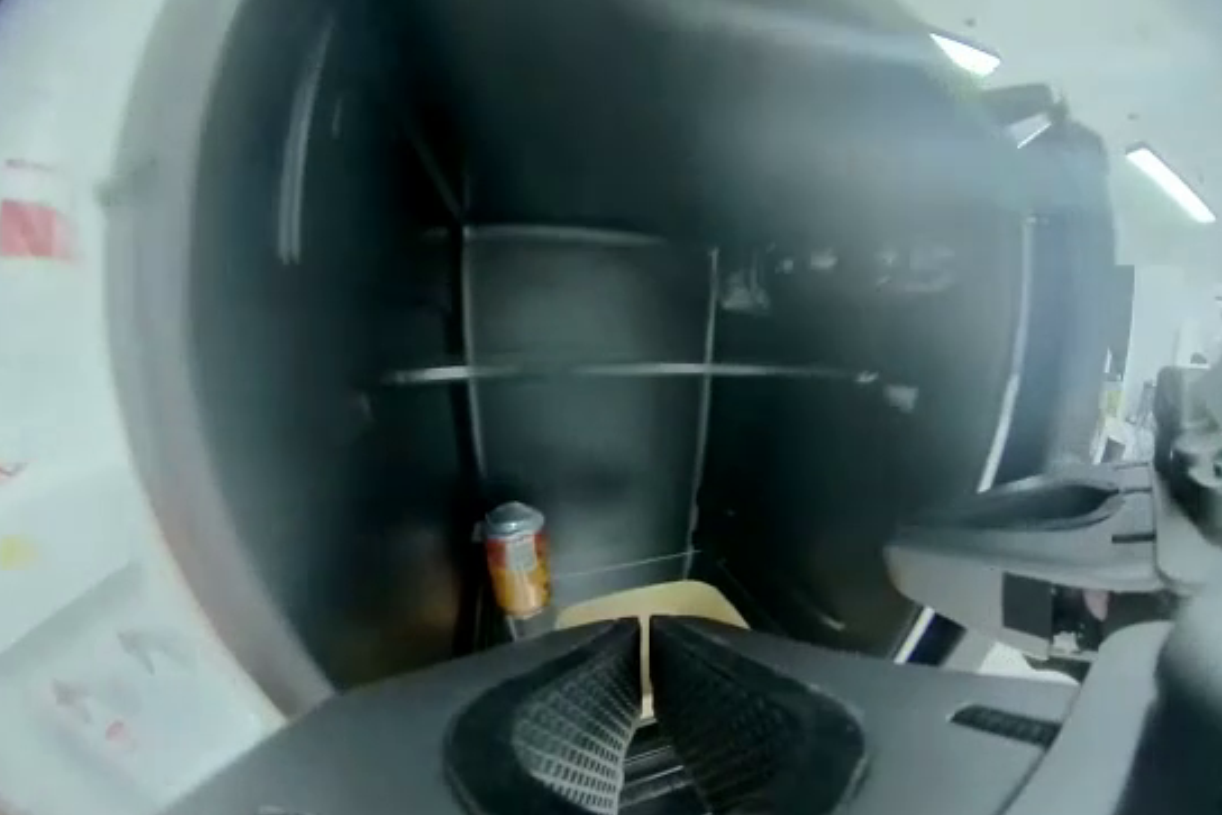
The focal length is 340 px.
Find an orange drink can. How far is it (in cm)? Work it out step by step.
Position in the image: (513, 560)
Edge pixels: (489, 567), (546, 555)
Span in pixels = √((546 - 489)² + (567 - 555)²) = 58 px
Actual span ≈ 5.7 cm
Depth = focal length × actual span / span in pixels = 340 × 5.7 / 58 = 33.4 cm
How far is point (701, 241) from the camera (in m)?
0.340
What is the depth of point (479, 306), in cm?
30.2
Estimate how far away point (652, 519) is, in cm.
45.6
